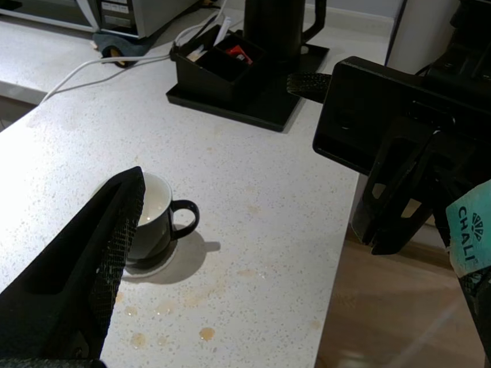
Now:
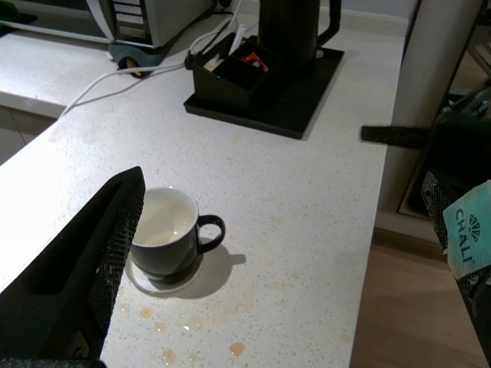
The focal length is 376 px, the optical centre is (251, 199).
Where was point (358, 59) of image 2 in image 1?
[342, 56]
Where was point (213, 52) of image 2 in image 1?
[197, 43]
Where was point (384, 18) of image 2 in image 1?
[370, 18]
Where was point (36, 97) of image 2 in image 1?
[17, 83]
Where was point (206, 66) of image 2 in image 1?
[189, 57]
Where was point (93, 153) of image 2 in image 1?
[72, 139]
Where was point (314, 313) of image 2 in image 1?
[285, 300]
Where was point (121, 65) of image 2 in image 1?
[104, 54]
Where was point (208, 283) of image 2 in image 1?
[181, 269]
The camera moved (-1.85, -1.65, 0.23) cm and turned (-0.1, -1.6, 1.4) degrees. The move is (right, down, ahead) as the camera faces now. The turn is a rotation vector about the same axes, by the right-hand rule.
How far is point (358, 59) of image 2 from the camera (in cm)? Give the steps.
Same point in image 1: (342, 56)
Lens distortion: small
Without the rotation = (342, 56) rotated by (0.1, 1.6, -1.4) degrees = (350, 52)
Shift in x = 350 - 358 = -8 px, too small to triangulate
Estimated depth ≈ 90.1 cm
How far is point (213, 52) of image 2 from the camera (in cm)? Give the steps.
Same point in image 1: (197, 43)
Lens distortion: small
Without the rotation = (197, 43) rotated by (0.1, 1.6, -1.4) degrees = (204, 44)
Shift in x = 204 - 213 = -9 px, too small to triangulate
Estimated depth ≈ 71.4 cm
